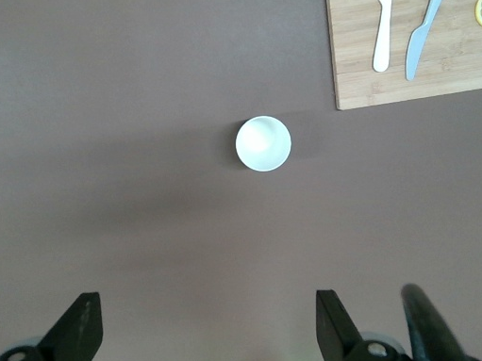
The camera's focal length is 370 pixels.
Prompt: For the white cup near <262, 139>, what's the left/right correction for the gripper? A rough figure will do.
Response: Right by 6 cm

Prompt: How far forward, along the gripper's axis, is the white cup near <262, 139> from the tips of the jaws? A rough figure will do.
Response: 40 cm

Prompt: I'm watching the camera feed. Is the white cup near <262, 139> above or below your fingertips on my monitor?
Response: Above

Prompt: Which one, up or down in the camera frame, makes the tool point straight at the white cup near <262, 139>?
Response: Up

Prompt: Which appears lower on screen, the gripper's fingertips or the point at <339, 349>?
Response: The point at <339, 349>

